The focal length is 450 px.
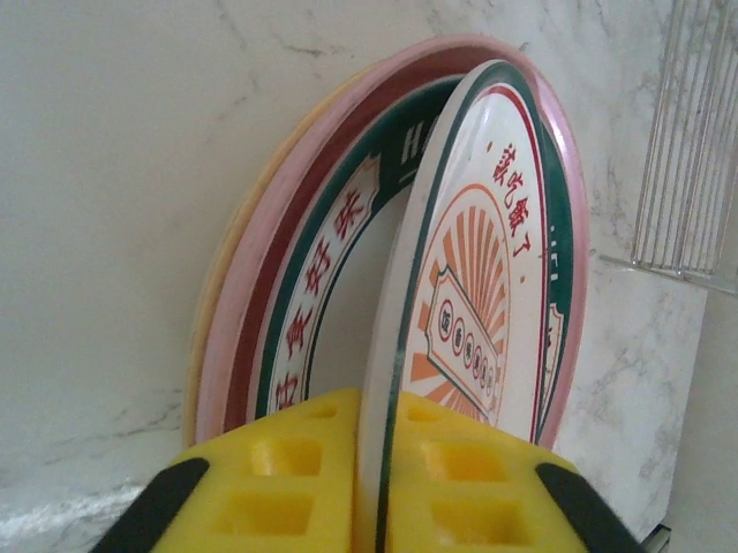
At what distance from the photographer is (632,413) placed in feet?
1.380

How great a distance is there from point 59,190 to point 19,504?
0.069 metres

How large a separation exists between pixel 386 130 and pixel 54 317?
8.5cm

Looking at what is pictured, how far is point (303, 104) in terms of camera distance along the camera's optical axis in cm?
13.3

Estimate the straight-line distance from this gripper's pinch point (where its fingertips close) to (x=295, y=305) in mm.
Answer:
28

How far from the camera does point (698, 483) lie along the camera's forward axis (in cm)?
61.8

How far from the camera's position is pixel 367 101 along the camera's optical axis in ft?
0.317

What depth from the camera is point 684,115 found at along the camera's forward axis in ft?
1.317

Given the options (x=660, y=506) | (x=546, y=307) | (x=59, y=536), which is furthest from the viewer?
(x=660, y=506)

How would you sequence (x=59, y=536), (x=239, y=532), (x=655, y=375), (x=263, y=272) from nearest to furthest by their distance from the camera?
1. (x=239, y=532)
2. (x=263, y=272)
3. (x=59, y=536)
4. (x=655, y=375)

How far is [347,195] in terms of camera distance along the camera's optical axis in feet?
0.343

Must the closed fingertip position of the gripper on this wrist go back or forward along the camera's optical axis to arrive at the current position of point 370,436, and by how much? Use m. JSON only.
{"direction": "back", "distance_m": 0.034}

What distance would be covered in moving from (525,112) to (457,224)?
0.045 metres

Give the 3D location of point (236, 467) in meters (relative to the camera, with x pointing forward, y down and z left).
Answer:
(0.065, 0.028, 0.019)

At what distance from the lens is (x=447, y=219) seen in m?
0.122

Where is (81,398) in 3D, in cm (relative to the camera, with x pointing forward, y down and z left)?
(10.3, 2.9, 6.6)

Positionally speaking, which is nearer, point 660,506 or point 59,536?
point 59,536

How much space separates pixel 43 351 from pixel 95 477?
1.34 inches

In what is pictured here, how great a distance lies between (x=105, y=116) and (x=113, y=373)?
0.195ft

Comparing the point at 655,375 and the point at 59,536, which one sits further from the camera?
the point at 655,375

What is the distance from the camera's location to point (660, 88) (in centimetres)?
34.7

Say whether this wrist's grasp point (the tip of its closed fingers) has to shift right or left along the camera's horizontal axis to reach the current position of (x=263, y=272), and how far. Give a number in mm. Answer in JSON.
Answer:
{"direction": "left", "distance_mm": 20}

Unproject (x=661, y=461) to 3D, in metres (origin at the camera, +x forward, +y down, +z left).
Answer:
(0.537, 0.225, -0.353)

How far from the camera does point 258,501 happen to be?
0.192ft

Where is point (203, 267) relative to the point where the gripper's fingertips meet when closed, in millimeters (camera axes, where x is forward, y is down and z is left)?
(24, -31, 44)

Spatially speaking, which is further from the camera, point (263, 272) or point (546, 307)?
point (546, 307)

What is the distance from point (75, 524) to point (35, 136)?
89mm
